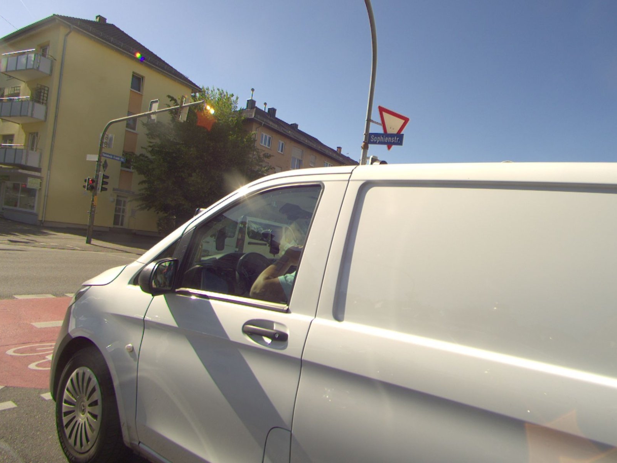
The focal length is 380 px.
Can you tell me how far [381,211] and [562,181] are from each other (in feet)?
2.17

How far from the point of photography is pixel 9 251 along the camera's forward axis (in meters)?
11.5

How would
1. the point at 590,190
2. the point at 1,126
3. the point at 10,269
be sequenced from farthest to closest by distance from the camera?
the point at 1,126 → the point at 10,269 → the point at 590,190

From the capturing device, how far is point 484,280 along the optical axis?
1429 millimetres

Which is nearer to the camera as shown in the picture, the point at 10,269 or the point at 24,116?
the point at 10,269

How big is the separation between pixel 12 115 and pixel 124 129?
6.11m

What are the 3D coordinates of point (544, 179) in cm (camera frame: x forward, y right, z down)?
(109, 70, -15)

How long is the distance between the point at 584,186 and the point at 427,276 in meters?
0.68

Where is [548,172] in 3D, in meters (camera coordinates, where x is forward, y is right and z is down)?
(1.04, 0.68, -0.16)

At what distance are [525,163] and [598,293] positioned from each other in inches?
19.2

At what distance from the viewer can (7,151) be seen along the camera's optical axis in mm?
24553

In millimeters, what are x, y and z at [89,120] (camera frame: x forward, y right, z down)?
(26166, -14312, -6980)

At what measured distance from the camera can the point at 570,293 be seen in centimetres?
124

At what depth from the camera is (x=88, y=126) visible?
85.8 ft

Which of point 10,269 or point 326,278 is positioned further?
point 10,269

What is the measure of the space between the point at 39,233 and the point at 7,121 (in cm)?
1078

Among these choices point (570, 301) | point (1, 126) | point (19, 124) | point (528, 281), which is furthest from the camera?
point (1, 126)

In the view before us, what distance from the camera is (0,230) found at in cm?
1874

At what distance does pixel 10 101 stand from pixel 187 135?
48.5 ft

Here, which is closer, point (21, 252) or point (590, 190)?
point (590, 190)

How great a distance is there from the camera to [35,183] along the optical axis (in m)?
24.1

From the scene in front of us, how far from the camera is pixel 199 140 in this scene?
80.3ft

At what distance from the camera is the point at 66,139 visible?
82.5 feet
